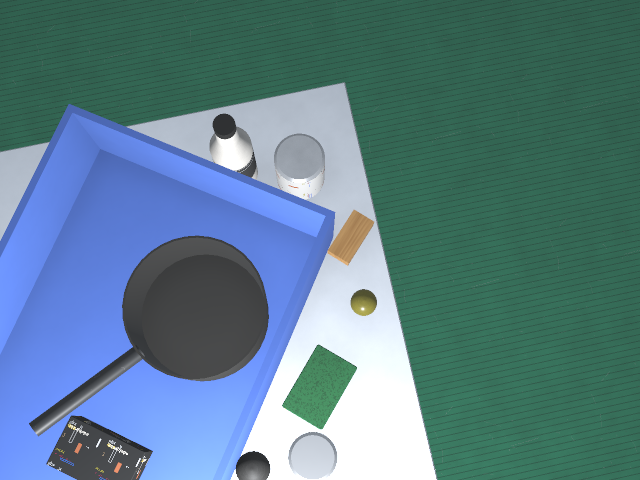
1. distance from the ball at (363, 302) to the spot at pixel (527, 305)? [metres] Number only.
0.95
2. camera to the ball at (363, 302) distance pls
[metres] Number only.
1.34
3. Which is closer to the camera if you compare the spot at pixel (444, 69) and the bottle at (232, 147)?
bottle at (232, 147)
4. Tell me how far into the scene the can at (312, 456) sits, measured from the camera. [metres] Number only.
1.22
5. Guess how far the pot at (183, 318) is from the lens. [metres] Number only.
1.37
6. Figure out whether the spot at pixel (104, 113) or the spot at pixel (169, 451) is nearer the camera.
spot at pixel (169, 451)
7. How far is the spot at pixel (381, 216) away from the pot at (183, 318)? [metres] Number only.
0.95
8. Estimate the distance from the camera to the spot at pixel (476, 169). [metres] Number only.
2.26
